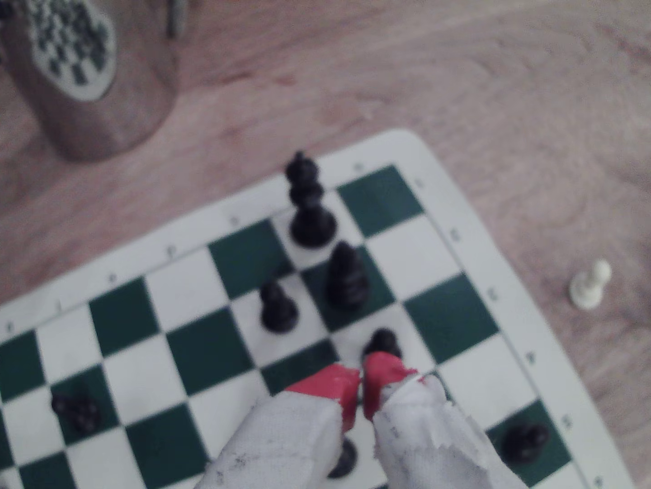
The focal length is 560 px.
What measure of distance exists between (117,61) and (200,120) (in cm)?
7.4

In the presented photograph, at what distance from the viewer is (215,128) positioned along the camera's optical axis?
0.333 m

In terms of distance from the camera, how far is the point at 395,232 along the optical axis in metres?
0.284

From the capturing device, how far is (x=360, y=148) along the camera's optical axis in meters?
0.313

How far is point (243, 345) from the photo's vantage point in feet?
0.860

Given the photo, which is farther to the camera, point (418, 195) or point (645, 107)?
point (645, 107)

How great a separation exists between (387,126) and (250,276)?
121 millimetres

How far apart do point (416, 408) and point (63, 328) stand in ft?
0.795

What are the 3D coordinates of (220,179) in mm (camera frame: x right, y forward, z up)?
(-60, 313, 37)

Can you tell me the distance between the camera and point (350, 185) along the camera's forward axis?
0.301 meters

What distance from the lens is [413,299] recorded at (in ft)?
0.872

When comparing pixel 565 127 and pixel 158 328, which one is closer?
pixel 158 328

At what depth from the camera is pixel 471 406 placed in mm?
237

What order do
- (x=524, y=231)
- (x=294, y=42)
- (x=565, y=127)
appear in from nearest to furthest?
(x=524, y=231) → (x=565, y=127) → (x=294, y=42)

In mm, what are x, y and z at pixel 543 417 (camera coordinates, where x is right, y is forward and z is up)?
(102, 230, -79)

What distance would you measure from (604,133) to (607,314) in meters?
0.125

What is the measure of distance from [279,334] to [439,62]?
20.8 centimetres

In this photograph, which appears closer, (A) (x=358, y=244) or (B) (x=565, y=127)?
(A) (x=358, y=244)

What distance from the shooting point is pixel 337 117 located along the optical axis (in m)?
0.328

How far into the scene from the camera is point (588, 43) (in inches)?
13.79

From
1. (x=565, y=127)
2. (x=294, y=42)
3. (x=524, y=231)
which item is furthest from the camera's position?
(x=294, y=42)

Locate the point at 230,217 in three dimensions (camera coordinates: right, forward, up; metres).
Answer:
(-0.051, 0.298, 0.015)

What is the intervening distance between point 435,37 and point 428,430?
12.94 inches
